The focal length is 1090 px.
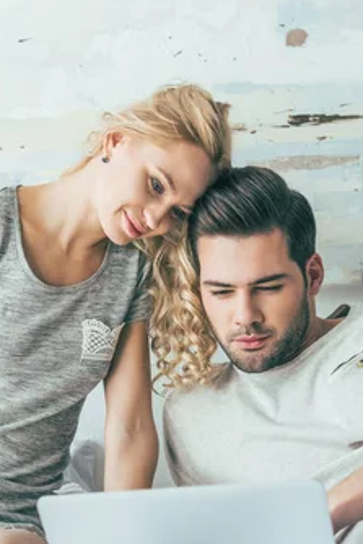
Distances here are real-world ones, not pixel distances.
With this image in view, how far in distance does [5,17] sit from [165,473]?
88 cm

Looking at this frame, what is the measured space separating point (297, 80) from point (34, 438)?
0.80 m

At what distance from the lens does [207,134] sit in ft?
5.29

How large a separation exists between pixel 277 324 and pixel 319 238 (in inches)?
15.7

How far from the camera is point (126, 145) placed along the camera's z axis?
163 centimetres

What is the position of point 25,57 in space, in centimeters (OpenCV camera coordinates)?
(-28, -39, 198)

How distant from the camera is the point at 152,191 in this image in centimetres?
161

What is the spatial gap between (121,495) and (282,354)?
558mm

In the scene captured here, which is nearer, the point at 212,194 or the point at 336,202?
the point at 212,194

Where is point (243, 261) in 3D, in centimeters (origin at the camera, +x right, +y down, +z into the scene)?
(9, -2, 161)

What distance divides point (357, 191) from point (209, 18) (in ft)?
1.34

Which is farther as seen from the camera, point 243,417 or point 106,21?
point 106,21

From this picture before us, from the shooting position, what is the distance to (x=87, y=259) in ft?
5.58

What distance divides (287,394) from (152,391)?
0.33 m

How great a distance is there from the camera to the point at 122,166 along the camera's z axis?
162cm

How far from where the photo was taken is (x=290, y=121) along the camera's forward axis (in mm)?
1963

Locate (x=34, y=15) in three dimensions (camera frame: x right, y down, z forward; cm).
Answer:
(-27, -47, 198)

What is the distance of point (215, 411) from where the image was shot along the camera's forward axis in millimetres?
1670

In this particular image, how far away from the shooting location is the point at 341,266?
1.98 meters

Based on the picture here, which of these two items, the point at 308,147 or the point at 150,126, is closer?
the point at 150,126

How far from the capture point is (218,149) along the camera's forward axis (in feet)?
5.37
